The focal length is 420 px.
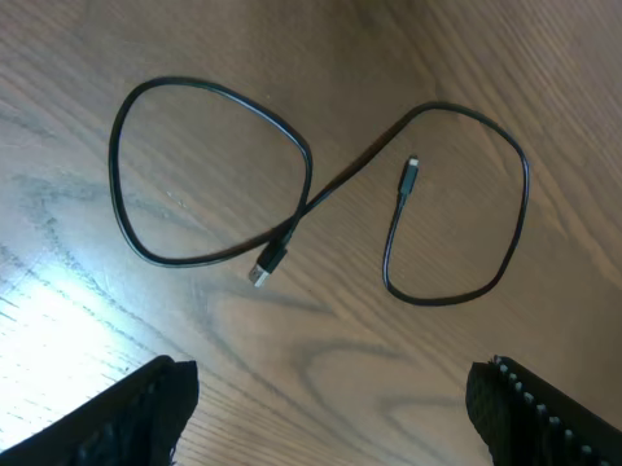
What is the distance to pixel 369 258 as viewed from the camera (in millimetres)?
331

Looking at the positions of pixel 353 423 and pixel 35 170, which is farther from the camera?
pixel 353 423

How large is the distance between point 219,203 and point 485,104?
0.226 meters

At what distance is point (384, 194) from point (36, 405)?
0.277 m

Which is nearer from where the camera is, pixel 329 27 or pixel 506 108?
pixel 329 27

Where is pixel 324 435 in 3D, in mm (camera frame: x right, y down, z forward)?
(12, 170, 352)

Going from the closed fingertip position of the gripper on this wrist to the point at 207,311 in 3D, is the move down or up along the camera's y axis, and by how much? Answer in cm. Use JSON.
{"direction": "down", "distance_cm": 2.1}

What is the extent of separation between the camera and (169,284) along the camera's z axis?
0.950ft

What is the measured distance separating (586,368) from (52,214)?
0.512 metres

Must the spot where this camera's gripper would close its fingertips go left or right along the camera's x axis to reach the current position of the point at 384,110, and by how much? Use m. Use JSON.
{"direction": "right", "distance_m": 0.050}

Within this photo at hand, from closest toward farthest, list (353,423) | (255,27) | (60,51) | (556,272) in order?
(60,51)
(255,27)
(353,423)
(556,272)

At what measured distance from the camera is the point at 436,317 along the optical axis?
36.2cm

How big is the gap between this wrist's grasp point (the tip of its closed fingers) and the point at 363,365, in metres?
0.269

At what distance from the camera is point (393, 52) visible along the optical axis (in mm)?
303

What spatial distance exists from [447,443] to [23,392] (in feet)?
1.154

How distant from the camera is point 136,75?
25.9 cm

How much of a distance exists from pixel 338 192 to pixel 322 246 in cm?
4.3

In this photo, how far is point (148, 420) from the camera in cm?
8.2

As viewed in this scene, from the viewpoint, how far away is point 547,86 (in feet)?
1.148

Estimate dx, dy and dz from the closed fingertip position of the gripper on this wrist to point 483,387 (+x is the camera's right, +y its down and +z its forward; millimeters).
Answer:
(37, 3, 3)

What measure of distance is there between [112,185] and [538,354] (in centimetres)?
40.9

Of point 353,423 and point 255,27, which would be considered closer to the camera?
point 255,27

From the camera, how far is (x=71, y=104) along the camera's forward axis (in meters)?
0.252

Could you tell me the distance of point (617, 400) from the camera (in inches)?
18.27

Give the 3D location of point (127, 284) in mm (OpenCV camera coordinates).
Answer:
(-119, 34, 282)

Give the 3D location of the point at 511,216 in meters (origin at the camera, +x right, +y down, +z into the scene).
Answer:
(0.179, -0.014, 0.365)

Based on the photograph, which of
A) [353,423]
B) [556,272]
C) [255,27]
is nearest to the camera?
[255,27]
